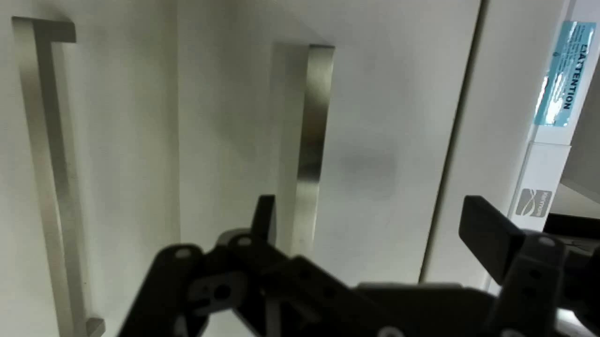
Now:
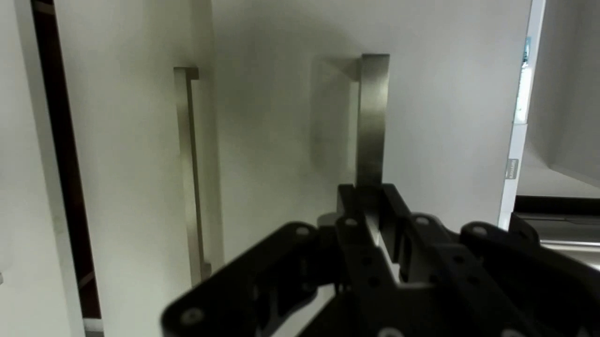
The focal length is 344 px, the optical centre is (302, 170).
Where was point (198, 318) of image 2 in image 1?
on the gripper
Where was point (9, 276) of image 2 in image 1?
out of view
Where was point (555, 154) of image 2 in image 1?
[572, 170]
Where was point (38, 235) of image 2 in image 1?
out of view
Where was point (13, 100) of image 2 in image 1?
out of view
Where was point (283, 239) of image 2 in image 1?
on the gripper
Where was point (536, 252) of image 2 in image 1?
on the gripper
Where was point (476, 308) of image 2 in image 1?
on the gripper
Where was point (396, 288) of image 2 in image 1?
on the gripper
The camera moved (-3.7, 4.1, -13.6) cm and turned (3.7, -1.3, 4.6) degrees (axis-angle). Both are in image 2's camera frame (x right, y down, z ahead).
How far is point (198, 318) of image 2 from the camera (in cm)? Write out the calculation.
In image 1: it moves with the camera, so can't triangulate
Estimated depth ≈ 8.2 cm
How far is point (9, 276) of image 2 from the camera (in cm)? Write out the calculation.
In image 1: out of view, so can't triangulate
Estimated depth ≈ 42.3 cm
